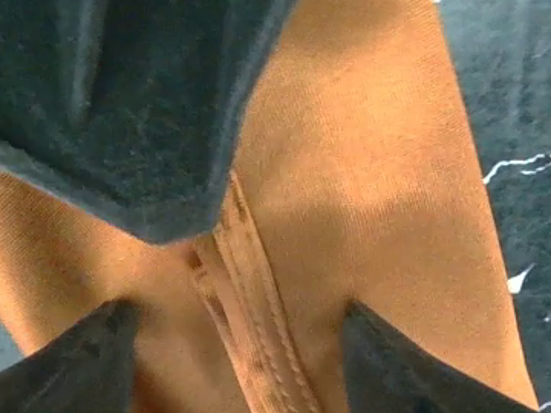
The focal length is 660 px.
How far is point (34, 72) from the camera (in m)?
0.074
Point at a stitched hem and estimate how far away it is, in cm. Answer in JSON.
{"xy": [265, 364], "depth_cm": 15.0}
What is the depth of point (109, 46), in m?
0.076
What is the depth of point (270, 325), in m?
0.147
